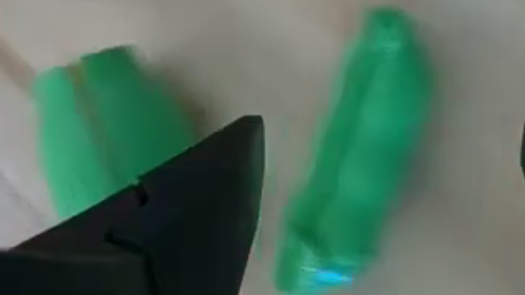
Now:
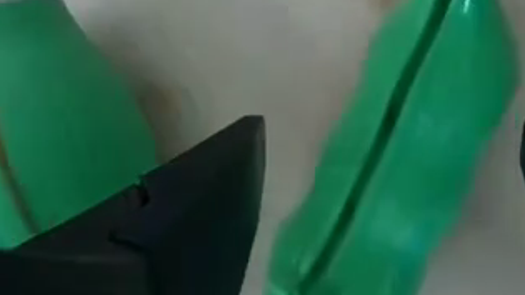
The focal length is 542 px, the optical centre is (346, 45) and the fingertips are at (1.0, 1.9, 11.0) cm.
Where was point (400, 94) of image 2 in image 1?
[358, 104]
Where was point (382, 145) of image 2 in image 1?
[350, 138]
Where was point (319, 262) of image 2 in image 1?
[314, 216]
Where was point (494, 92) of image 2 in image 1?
[421, 101]
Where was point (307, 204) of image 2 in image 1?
[312, 176]
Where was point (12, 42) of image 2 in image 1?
[106, 79]
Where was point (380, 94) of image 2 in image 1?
[347, 103]
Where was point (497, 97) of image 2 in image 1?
[424, 104]
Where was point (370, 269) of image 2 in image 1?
[348, 220]
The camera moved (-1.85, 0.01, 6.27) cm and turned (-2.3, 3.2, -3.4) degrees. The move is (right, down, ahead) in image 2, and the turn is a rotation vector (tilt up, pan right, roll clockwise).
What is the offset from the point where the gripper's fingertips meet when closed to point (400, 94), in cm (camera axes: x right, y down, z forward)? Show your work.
Same point in image 1: (358, 104)
Lens distortion: small
Corrected for the turn = (358, 104) rotated by (2.3, -3.2, 3.4) degrees = (325, 82)
Shift in x = 325 - 400 = -75 px
Pixels from centre = 325 - 346 = -21 px
Depth = (focal length * move right - pixels from centre * move ahead) / shift = (542 * (-1.85) - (-21) * 6.27) / (-75) = (-1002.7 - (-131.67)) / (-75) = -871.03 / (-75) = 11.6 cm
Right of the camera = (x - centre x) * depth / focal length = (400 - 346) * 11.6 / 542 = 1.2 cm
Down from the camera = (y - centre y) * depth / focal length = (94 - 45) * 11.6 / 542 = 1.0 cm
Offset = (right, down, depth) - fingertips = (1.2, 1.0, 11.6) - (1.0, 1.9, 11.0) = (0.2, -0.9, 0.6) cm
Between the fingers? maybe
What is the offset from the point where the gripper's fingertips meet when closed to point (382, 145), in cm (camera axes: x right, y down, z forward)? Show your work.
Same point in image 1: (350, 138)
Lens distortion: small
Corrected for the turn = (350, 138) rotated by (2.3, -3.2, 3.4) degrees = (315, 115)
Shift in x = 315 - 382 = -67 px
Pixels from centre = 315 - 346 = -31 px
Depth = (focal length * move right - pixels from centre * move ahead) / shift = (542 * (-1.85) - (-31) * 6.27) / (-67) = (-1002.7 - (-194.37)) / (-67) = -808.33 / (-67) = 12.1 cm
Right of the camera = (x - centre x) * depth / focal length = (382 - 346) * 12.1 / 542 = 0.8 cm
Down from the camera = (y - centre y) * depth / focal length = (145 - 45) * 12.1 / 542 = 2.2 cm
Offset = (right, down, depth) - fingertips = (0.8, 2.2, 12.1) - (1.0, 1.9, 11.0) = (-0.2, 0.3, 1.1) cm
Between the fingers? maybe
